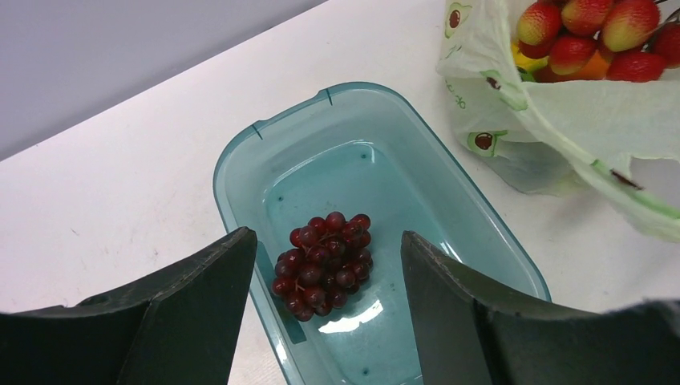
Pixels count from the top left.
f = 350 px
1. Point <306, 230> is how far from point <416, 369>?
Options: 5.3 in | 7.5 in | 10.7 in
7.5 in
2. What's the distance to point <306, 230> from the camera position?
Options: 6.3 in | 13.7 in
13.7 in
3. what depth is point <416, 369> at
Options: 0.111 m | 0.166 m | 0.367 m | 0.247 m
0.367 m
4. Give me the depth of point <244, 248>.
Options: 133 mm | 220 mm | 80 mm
133 mm
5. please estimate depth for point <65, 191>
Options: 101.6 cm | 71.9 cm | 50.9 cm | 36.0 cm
50.9 cm
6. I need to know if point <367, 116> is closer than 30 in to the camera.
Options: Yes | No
Yes
